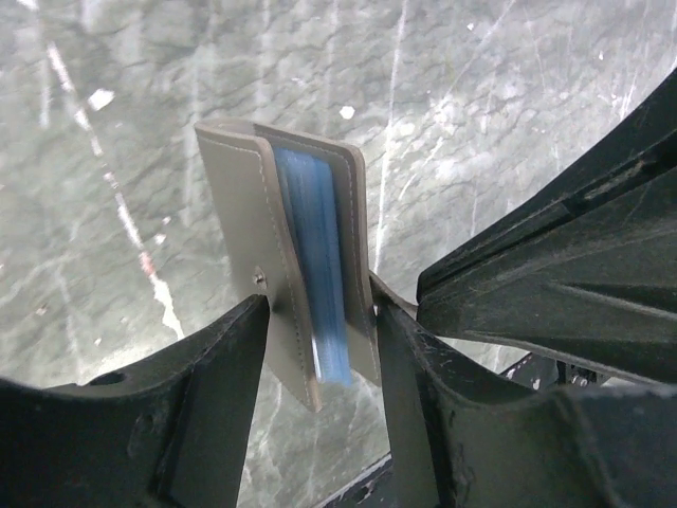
the table at (476,106) depth from viewpoint (mm): 256
depth at pixel (91,159) (mm): 165
distance between the table at (476,106) and pixel (348,344) (mm): 182
pixel (348,344)-pixel (671,331) closer to camera: pixel (671,331)
